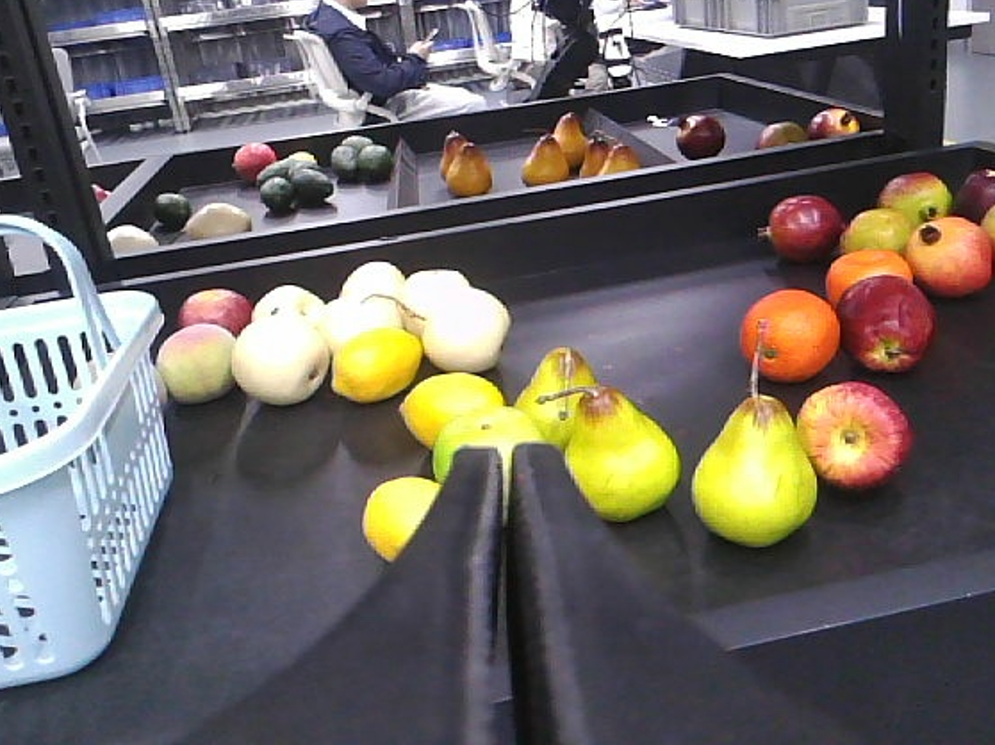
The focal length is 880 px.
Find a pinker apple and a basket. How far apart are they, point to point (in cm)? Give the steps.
Pinker apple: at (949, 253), depth: about 81.0 cm
Basket: at (49, 437), depth: about 46.1 cm
Difference in the image plane: about 65.2 cm
Depth difference = 81.0 - 46.1 = 34.9 cm
Distance = sqrt(difference in the image plane^2 + depth difference^2) = sqrt(65.2^2 + 34.9^2) = 74.0 cm
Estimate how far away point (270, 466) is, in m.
0.72
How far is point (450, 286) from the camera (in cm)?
88.2
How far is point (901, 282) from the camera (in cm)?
72.9
